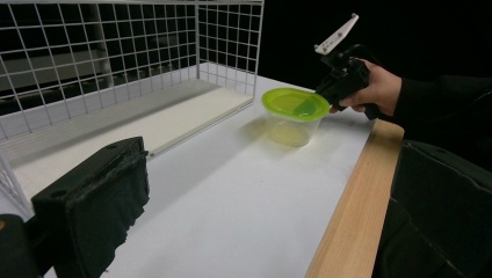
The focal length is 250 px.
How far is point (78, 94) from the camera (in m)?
0.479
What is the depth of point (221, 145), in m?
0.383
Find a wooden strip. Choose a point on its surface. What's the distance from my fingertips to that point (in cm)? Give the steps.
Where the fingertips would meet: pixel (267, 155), depth ≈ 11.4 cm
Wooden strip: pixel (348, 196), depth ≈ 34.1 cm
Forward = object depth - fingertip depth = 34.1 - 11.4 = 22.7 cm
Right of the fingertips ≈ 13.0 cm
Down from the fingertips ≈ 7.0 cm
Distance = √(forward² + right² + down²) = √(22.7² + 13.0² + 7.0²) = 27.1 cm
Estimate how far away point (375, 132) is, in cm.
50.5
